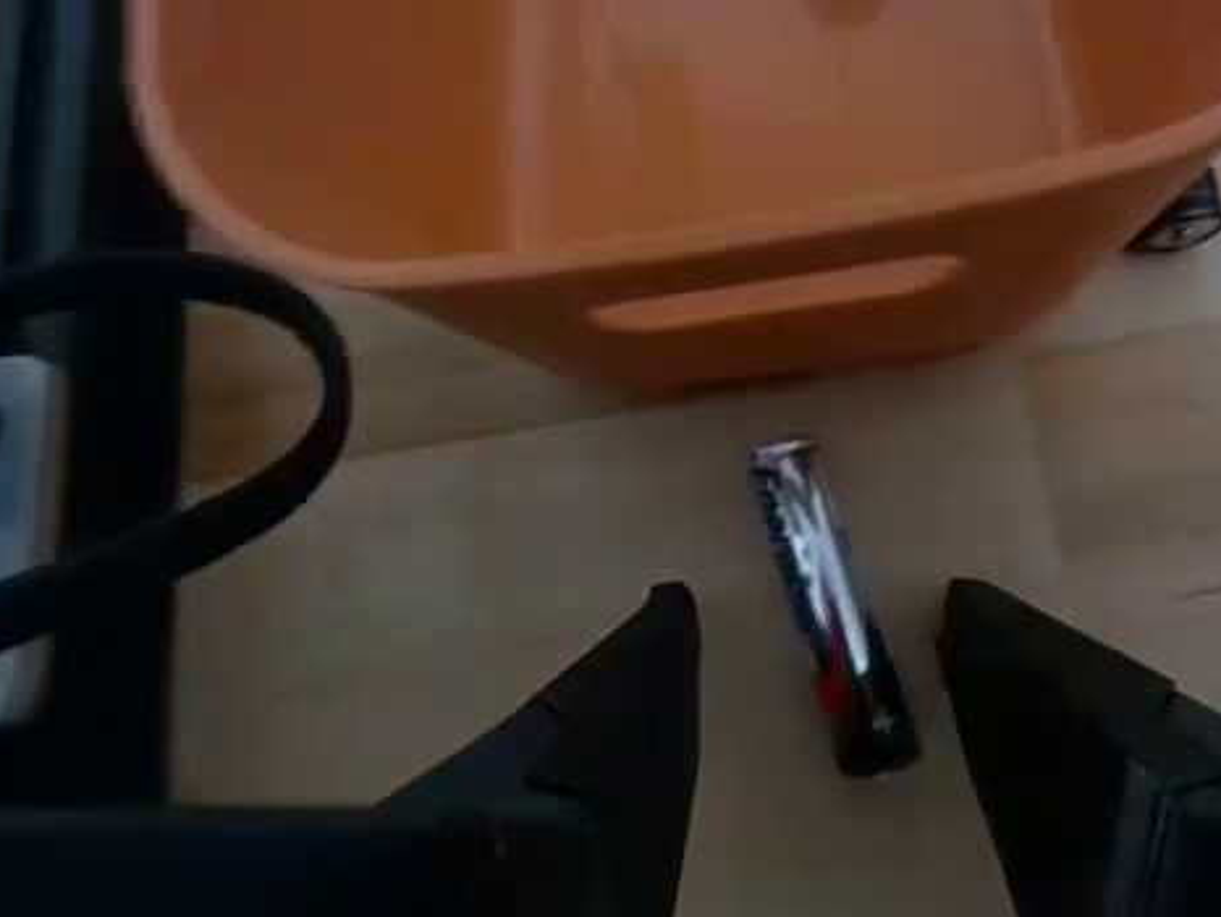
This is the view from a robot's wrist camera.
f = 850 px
**Question:** From the image, estimate how long the silvery-dark battery at (863,703) really is. I need it in millimetres. Reply in plain English.
**Answer:** About 45 millimetres, I think.

**Question:** Quick one: depth of the orange tray at (693,192) in millimetres? Reply in plain English.
**Answer:** It's roughly 128 millimetres from the lens.

**Question:** Distance between the orange tray at (693,192) and the silvery-dark battery at (863,703) please
I need it in millimetres. Reply in plain English.
**Answer:** Close to 78 millimetres.

**Question:** Estimate how far from the lens the silvery-dark battery at (863,703) is. I need it in millimetres. Reply in plain English.
**Answer:** I'd say 108 millimetres.

